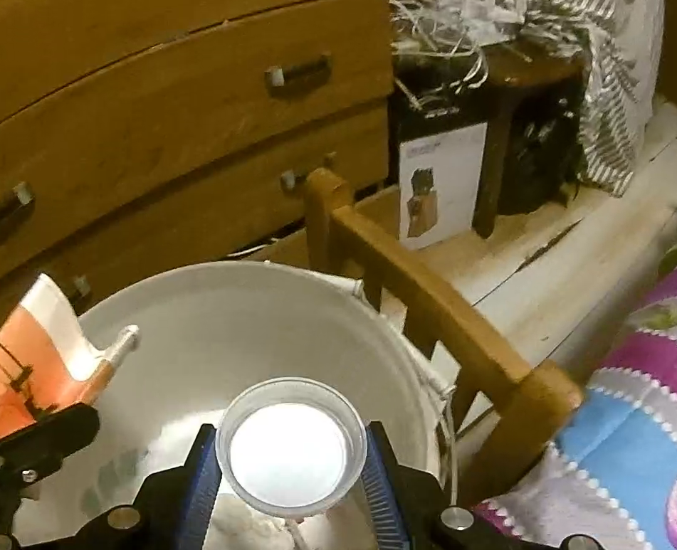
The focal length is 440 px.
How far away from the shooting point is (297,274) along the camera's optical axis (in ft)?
0.80

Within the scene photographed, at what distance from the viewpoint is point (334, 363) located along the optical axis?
0.26m

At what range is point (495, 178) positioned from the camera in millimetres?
881

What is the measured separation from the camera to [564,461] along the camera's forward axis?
0.641 feet

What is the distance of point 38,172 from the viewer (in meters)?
0.40

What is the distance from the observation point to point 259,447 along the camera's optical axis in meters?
0.11

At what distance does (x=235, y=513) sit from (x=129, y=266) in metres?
0.40

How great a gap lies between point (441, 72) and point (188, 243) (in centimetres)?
53.1

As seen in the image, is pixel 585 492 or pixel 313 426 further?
pixel 585 492

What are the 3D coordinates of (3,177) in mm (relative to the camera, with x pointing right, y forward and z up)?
(-362, 371, 122)

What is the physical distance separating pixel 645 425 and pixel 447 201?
735mm

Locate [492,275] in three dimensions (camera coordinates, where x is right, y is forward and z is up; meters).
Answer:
(0.329, 0.894, 0.004)

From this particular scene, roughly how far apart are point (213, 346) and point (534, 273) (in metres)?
0.80

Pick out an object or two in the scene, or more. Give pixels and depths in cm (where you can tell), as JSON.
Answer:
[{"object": "clear plastic cup", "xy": [290, 455]}, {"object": "bin", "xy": [363, 337], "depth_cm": 23.1}]

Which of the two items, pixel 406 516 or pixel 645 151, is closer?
pixel 406 516

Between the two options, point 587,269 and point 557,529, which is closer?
point 557,529

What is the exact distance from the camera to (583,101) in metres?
0.79

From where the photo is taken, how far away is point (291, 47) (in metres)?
0.51
